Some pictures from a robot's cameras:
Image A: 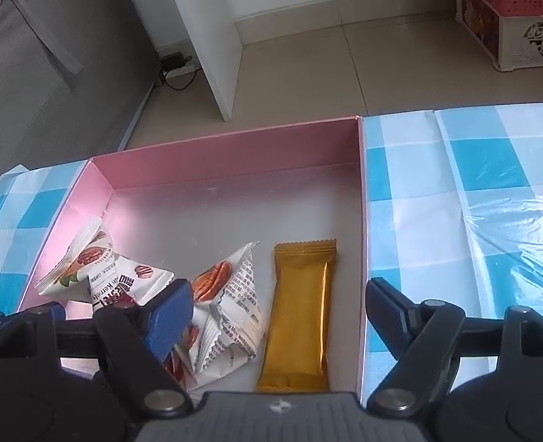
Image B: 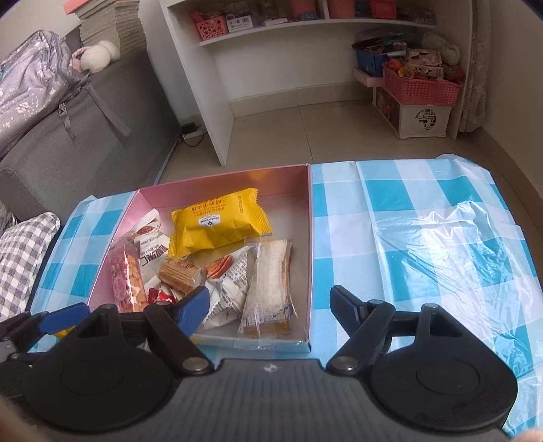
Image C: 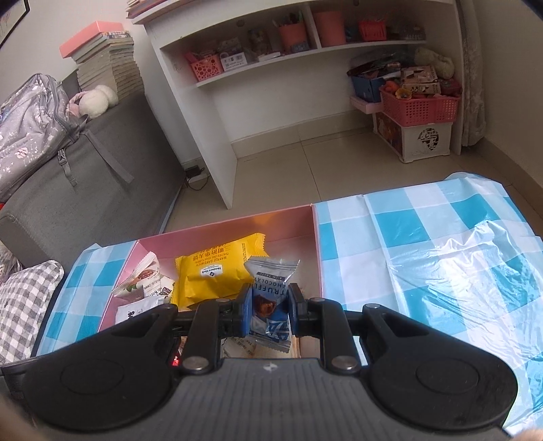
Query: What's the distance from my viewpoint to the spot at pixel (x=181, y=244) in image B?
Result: 0.270 m
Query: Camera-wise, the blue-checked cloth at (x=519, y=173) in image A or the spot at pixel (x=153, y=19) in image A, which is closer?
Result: the blue-checked cloth at (x=519, y=173) in image A
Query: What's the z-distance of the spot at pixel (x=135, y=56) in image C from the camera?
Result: 0.806 m
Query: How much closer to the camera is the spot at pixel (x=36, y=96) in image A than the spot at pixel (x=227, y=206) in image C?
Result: 0.335 m
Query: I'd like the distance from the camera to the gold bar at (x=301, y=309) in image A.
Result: 0.233 m
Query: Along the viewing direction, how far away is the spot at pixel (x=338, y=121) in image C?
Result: 1.138 m
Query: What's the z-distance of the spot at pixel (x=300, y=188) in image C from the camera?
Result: 0.933 m
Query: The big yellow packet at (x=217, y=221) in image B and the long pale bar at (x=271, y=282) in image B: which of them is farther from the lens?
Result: the big yellow packet
